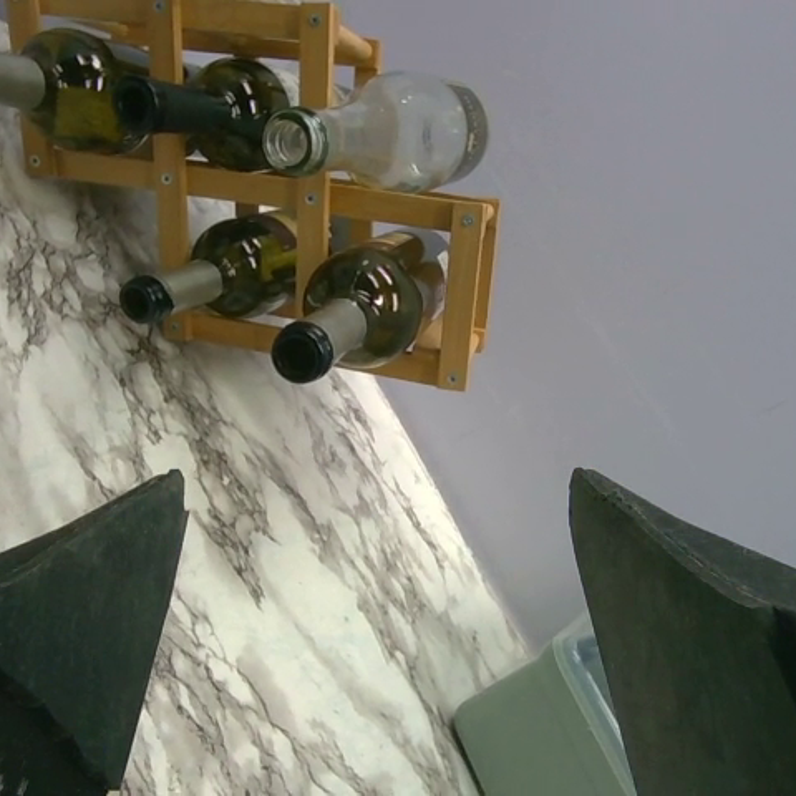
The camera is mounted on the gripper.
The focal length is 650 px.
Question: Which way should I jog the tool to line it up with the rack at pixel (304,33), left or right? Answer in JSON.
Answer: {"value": "left"}

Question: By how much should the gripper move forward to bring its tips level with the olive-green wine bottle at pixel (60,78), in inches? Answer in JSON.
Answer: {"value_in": 12.9}

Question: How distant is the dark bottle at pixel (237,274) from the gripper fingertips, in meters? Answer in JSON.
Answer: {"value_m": 0.341}

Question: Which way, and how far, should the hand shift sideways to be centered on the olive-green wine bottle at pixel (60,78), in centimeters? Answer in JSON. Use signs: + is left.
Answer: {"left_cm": 20.1}

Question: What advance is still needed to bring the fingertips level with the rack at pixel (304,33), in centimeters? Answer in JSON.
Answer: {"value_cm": 34.8}

